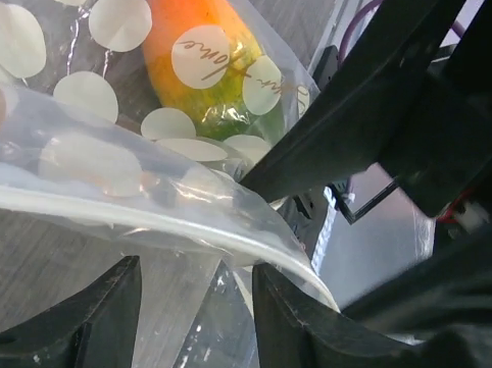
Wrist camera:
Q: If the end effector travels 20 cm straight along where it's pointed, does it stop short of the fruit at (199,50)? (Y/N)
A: N
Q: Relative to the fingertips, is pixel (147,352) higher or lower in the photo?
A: lower
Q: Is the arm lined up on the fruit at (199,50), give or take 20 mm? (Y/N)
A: N
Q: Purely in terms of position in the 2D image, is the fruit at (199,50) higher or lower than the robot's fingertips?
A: higher
